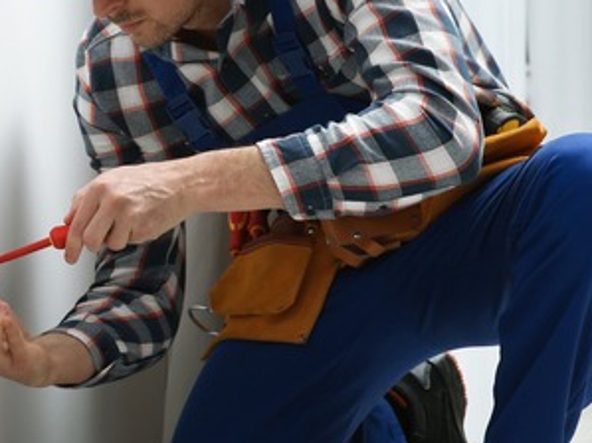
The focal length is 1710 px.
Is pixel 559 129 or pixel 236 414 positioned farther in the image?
pixel 559 129

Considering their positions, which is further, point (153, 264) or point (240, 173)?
point (153, 264)

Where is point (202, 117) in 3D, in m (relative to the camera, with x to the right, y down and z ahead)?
(-0.10, -0.11, 1.78)

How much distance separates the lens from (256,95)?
5.77ft

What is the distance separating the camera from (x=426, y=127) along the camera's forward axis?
157cm

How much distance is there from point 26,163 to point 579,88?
248 cm

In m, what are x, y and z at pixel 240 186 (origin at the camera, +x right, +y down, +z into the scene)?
(-0.05, -0.03, 1.54)

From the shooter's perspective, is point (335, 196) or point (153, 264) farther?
point (153, 264)

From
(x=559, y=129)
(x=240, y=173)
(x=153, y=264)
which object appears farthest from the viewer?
(x=559, y=129)

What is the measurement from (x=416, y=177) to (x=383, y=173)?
33mm

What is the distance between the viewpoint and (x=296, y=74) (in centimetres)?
173

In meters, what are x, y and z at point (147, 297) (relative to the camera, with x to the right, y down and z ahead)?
(-0.16, 0.08, 1.83)

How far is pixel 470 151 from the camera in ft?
5.26

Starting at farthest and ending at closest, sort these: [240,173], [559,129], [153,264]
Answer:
[559,129] > [153,264] > [240,173]

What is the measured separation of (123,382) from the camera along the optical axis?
6.79 feet

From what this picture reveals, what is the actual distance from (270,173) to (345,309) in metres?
0.29

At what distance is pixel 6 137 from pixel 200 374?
336mm

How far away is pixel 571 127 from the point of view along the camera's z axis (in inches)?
157

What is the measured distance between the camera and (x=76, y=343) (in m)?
1.72

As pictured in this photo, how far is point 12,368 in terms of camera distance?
5.33 feet

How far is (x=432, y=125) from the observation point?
1.57 meters

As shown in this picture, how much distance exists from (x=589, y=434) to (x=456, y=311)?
131 cm

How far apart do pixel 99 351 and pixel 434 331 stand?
35 centimetres
